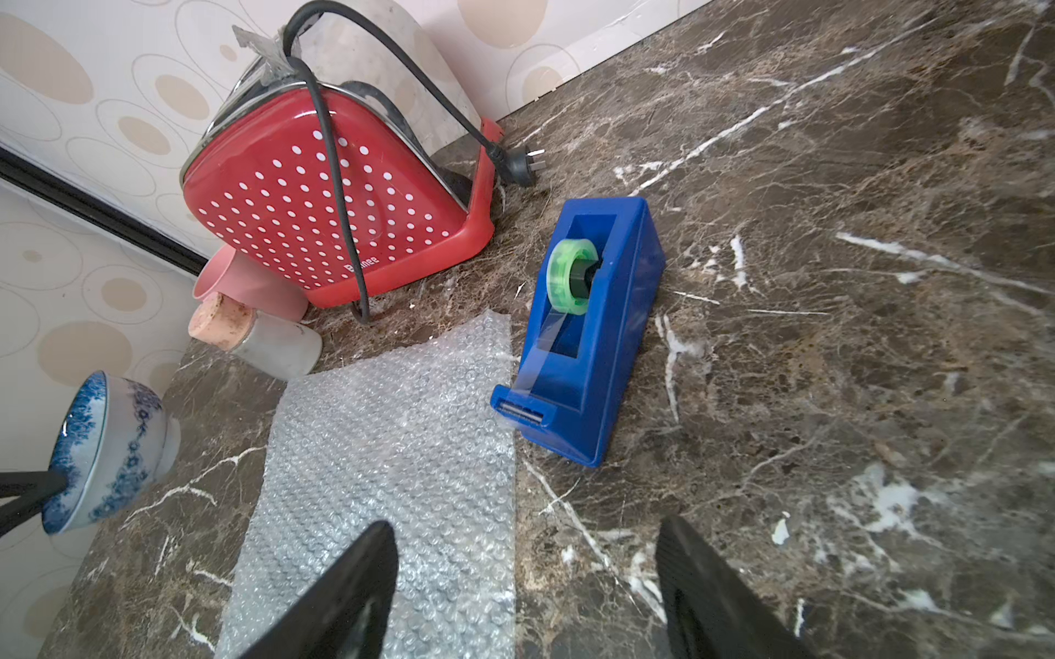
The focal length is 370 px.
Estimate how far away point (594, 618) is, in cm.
20.3
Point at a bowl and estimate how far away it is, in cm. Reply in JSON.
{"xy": [118, 435], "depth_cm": 27.3}
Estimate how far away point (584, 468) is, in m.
0.24
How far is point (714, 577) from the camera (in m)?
0.07
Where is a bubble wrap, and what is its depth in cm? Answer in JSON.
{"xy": [390, 442], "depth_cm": 33.3}
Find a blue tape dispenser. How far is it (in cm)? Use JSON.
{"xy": [606, 262], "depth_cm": 21.8}
